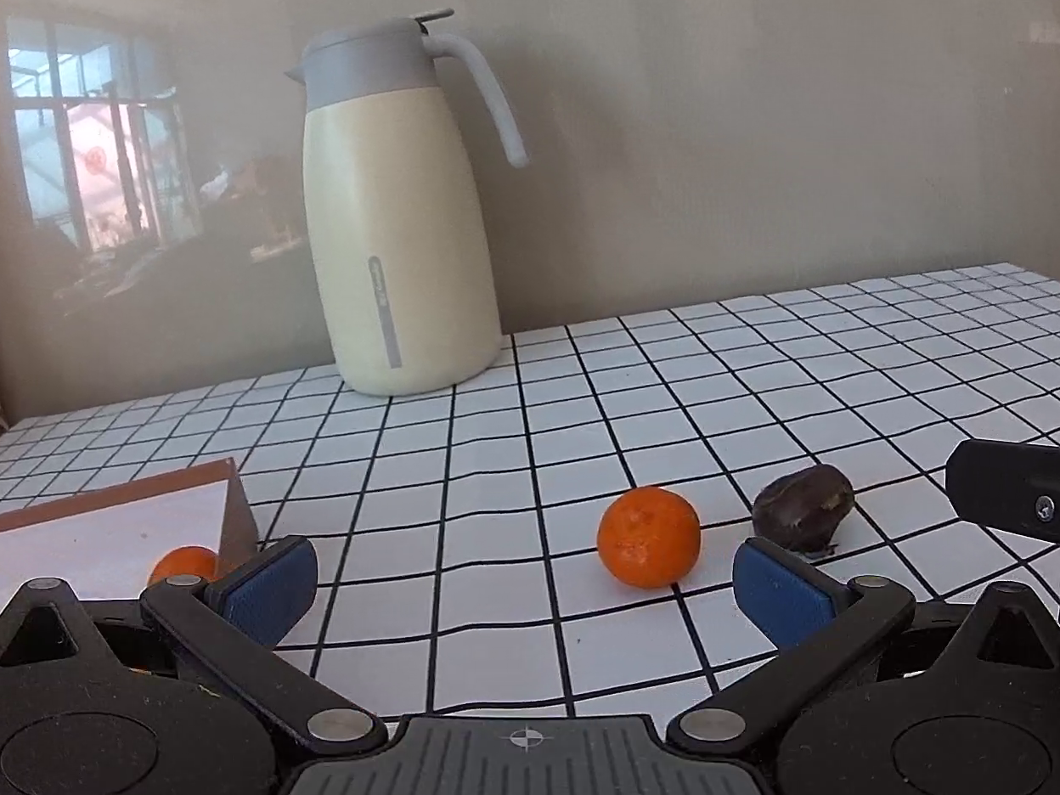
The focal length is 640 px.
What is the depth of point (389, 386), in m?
0.451
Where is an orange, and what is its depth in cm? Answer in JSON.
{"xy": [647, 528], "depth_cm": 22.3}
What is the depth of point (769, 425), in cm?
33.9
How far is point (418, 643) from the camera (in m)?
0.225
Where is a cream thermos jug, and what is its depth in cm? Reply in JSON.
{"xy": [392, 202], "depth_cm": 40.9}
